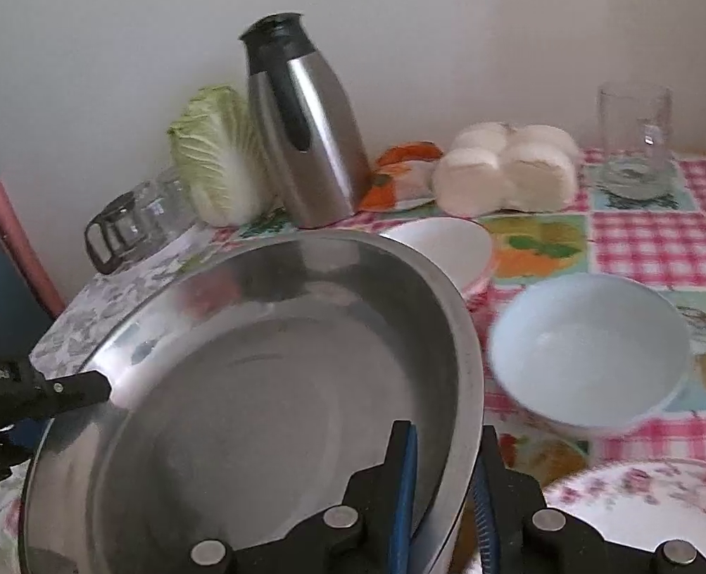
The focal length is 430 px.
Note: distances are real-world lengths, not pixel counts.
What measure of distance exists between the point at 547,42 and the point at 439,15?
151mm

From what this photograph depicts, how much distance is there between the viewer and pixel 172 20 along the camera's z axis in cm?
63.7

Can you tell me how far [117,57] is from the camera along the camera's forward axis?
28.46 inches

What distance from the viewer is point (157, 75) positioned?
72.1 cm

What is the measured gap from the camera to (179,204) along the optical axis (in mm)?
702

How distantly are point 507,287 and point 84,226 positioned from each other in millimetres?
1254

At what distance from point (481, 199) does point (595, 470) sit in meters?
0.310

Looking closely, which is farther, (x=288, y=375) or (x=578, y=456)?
(x=578, y=456)

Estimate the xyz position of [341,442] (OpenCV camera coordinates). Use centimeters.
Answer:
(-0.5, 5.6, 15.0)

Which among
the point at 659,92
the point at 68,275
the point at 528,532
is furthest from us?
the point at 68,275

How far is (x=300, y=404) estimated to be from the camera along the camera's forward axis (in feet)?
0.553

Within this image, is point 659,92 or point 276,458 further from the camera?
point 659,92

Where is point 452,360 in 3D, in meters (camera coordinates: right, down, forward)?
(0.030, 0.022, 0.125)

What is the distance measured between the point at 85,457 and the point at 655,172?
1.697 feet

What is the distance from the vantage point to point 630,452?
7.55 inches

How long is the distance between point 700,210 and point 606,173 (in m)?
0.114

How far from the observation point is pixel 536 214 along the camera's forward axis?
1.333 ft

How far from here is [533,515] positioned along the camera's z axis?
0.067 meters

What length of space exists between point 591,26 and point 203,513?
629 millimetres

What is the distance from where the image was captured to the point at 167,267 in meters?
0.642

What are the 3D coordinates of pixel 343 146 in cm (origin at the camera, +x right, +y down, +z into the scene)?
(-1.6, -17.1, 51.3)

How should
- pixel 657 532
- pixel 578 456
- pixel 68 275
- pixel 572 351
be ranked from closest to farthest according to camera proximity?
pixel 657 532 < pixel 578 456 < pixel 572 351 < pixel 68 275

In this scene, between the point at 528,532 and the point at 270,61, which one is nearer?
the point at 528,532
